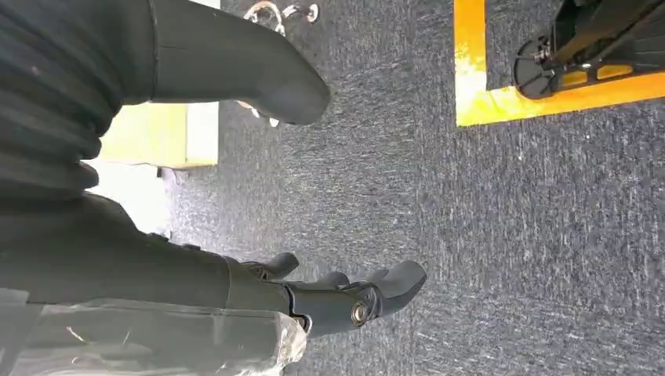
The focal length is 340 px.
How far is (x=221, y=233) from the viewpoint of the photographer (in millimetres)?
1253

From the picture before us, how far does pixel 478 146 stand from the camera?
60.3 centimetres

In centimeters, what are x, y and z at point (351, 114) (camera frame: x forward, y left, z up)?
(80.9, -4.4, 18.1)

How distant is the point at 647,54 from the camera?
43.1cm

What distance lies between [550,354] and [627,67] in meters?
0.432

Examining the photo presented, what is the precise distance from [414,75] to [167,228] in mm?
1394

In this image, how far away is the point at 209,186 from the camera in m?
1.319

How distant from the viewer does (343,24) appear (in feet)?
2.705

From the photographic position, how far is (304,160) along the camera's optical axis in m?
0.928

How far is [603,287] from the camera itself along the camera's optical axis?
48.1 centimetres

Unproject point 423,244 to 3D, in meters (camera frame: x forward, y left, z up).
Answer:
(0.679, -0.181, -0.109)

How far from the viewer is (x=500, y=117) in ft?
1.892

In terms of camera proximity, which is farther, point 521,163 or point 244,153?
point 244,153

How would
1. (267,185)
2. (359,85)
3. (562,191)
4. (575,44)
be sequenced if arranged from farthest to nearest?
(267,185), (359,85), (562,191), (575,44)

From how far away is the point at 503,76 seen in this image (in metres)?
0.574

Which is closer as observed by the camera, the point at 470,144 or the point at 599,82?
the point at 599,82

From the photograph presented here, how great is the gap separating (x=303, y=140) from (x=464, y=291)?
1.808 feet

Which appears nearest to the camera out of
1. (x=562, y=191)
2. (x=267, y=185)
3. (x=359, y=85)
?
(x=562, y=191)

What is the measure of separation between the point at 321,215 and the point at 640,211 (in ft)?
2.039

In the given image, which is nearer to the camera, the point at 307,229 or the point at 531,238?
the point at 531,238

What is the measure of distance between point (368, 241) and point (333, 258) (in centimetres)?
12.4

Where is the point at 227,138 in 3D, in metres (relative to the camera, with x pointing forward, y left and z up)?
(1.221, 0.382, 0.189)

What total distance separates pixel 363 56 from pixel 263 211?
1.818 ft
